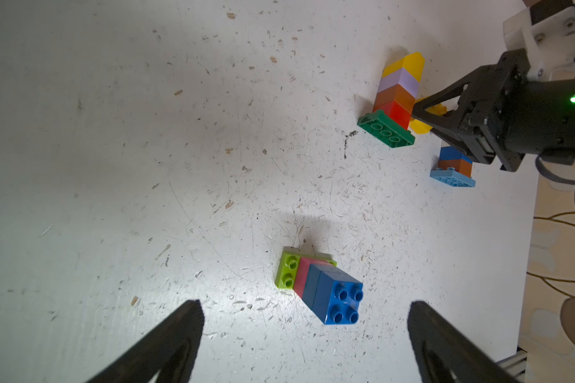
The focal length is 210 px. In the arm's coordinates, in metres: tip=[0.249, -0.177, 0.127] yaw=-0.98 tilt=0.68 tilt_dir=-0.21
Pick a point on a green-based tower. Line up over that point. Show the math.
Green-based tower: pixel (395, 99)
Spot straight below the gripper: (242, 250)
Offset right in the image ≈ 0.157 m
Offset up in the image ≈ 0.144 m
Image right, in the arm's axes = (cos(yaw), sin(yaw)) = (cos(-0.98), sin(-0.98)) = (0.557, -0.830)
Image up, in the arm's axes = (-sin(yaw), cos(yaw)) = (0.830, 0.557)
Move = offset right × image right + offset up × image up = 0.157 × (0.557, -0.830) + 0.144 × (0.830, 0.557) = (0.207, -0.050) m
Goal = tip + move = (0.249, -0.177) + (0.207, -0.050) = (0.456, -0.227) m
Length of the move = √(0.207² + (-0.050)²) = 0.213 m
Lined up before moving (within 0.02 m)? 0.213 ≥ 0.02, so no
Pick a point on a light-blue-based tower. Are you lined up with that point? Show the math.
Light-blue-based tower: pixel (453, 163)
Spot straight below the gripper: (242, 250)
Offset right in the image ≈ 0.290 m
Offset up in the image ≈ 0.085 m
Image right, in the arm's axes = (cos(yaw), sin(yaw)) = (cos(-0.98), sin(-0.98)) = (0.557, -0.830)
Image up, in the arm's axes = (-sin(yaw), cos(yaw)) = (0.830, 0.557)
Move = offset right × image right + offset up × image up = 0.290 × (0.557, -0.830) + 0.085 × (0.830, 0.557) = (0.232, -0.193) m
Goal = tip + move = (0.249, -0.177) + (0.232, -0.193) = (0.481, -0.370) m
Length of the move = √(0.232² + (-0.193)²) = 0.302 m
Lined up (within 0.02 m)? 0.302 ≥ 0.02, so no
